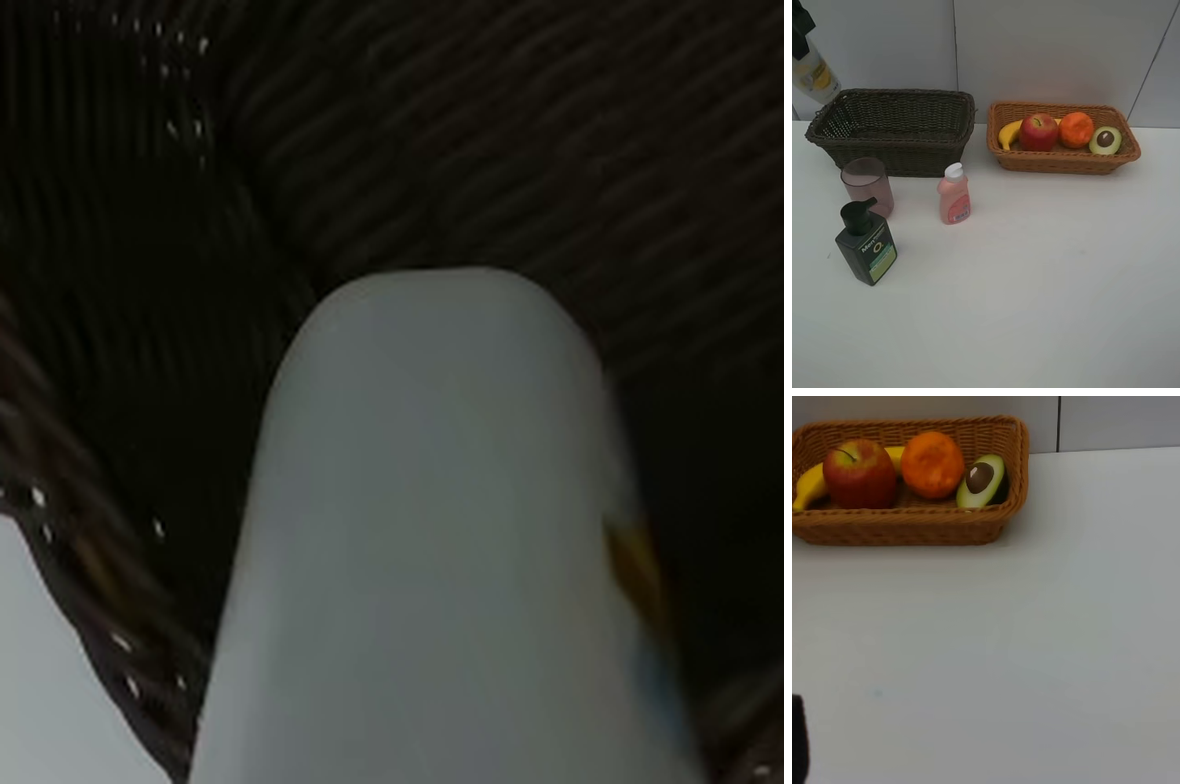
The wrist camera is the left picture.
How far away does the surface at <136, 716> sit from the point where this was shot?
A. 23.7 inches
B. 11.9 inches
B.
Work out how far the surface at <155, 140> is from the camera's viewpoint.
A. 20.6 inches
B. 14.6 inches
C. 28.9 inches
B.
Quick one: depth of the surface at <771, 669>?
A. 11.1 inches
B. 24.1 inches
A.
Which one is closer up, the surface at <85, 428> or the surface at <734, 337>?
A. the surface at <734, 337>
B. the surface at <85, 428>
B.
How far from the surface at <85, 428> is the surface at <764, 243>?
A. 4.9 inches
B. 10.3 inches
A.
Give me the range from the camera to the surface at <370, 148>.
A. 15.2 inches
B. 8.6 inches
A.
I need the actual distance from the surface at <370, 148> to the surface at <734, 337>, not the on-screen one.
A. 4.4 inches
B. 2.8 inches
B.
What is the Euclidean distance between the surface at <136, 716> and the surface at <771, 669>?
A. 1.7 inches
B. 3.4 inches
B.
